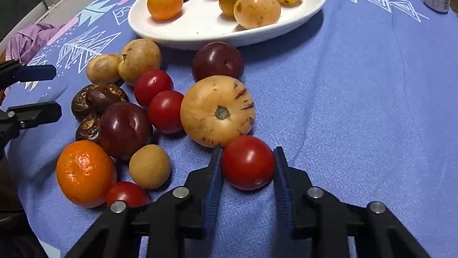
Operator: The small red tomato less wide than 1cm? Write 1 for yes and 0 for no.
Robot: 0
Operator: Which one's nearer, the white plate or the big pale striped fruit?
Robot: Closer: the big pale striped fruit
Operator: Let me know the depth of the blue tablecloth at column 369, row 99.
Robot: I'd estimate 15.0cm.
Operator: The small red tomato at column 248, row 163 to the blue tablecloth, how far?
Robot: About 11.5cm.
